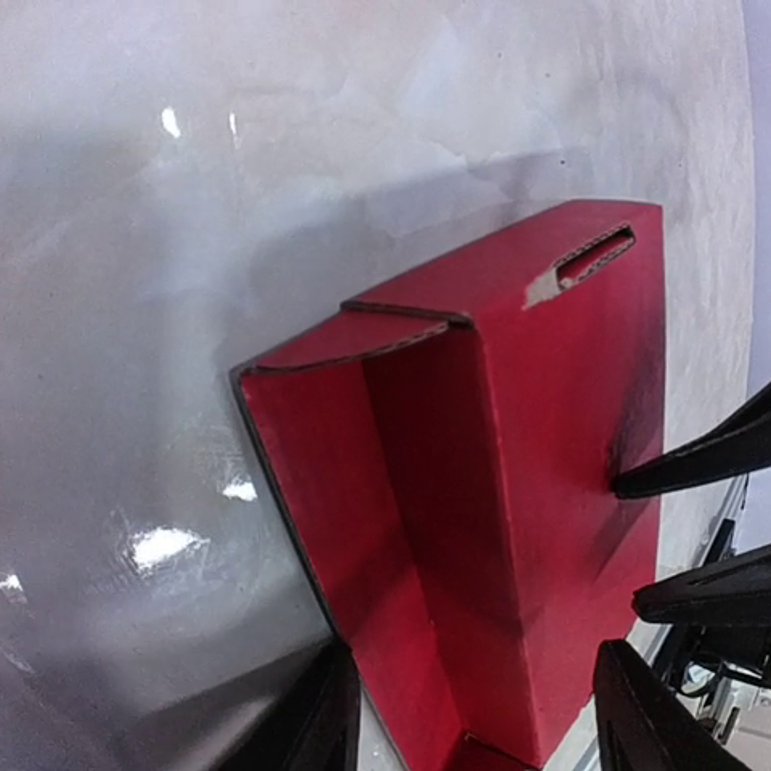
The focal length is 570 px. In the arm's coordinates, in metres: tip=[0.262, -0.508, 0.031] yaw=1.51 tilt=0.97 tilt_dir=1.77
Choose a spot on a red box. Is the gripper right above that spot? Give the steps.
Red box: at (445, 429)
Where the gripper would land: (404, 635)
Error right in the image ~ -0.003 m
Error up in the image ~ 0.047 m
Image right, in the arm's axes = (cos(yaw), sin(yaw)) = (cos(1.51), sin(1.51)) = (0.061, 0.998)
Image up, in the arm's axes = (-sin(yaw), cos(yaw)) = (-0.998, 0.061)
Move = error right * image right + error up * image up = -0.003 * (0.061, 0.998) + 0.047 * (-0.998, 0.061) = (-0.047, 0.000) m
Goal = tip + move = (0.262, -0.508) + (-0.047, 0.000) = (0.215, -0.508) m
Distance to move = sqrt((-0.047)**2 + 0.000**2) = 0.047 m
Lined up (within 0.02 m)? 0.047 >= 0.02, so no
